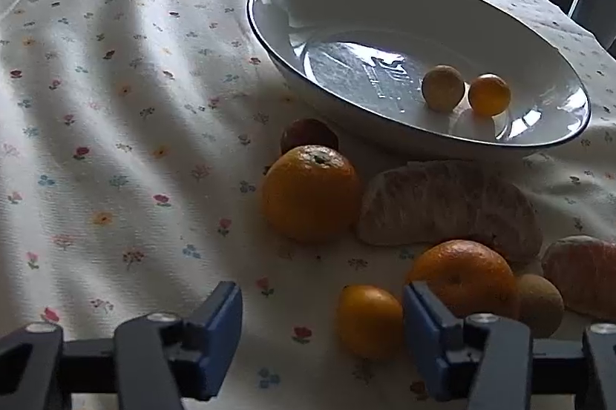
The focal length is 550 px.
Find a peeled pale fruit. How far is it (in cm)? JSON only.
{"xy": [448, 204], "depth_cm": 23.7}
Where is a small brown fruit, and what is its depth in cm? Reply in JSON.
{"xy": [539, 304], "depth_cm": 19.6}
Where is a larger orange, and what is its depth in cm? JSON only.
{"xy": [463, 278], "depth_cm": 17.9}
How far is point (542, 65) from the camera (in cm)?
34.3
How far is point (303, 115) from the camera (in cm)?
28.2
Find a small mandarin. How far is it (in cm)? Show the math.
Position in the image: (370, 322)
Edge pixels: (369, 285), (369, 360)
Span in the image = 360 - 285 = 75 px
True span ~ 2.6 cm
Distance from the camera = focal length * true span / span in the image = 550 * 2.6 / 75 = 19.1 cm
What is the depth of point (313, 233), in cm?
21.1
